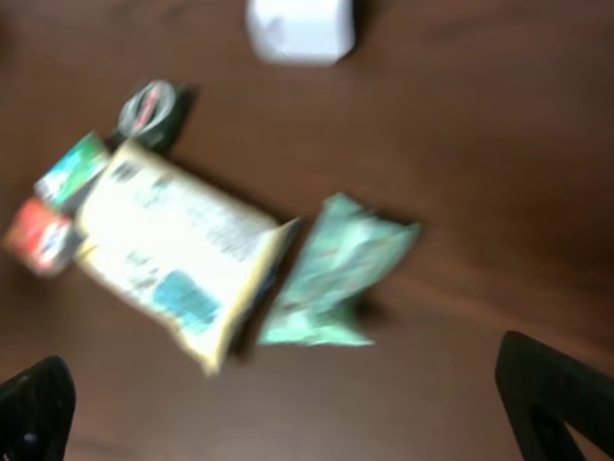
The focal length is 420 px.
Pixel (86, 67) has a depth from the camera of 48 cm.
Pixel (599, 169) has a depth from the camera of 31 cm.
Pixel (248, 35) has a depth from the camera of 43 cm.
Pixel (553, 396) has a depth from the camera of 8 cm.
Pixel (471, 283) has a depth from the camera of 31 cm.
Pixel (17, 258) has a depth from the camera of 42 cm.
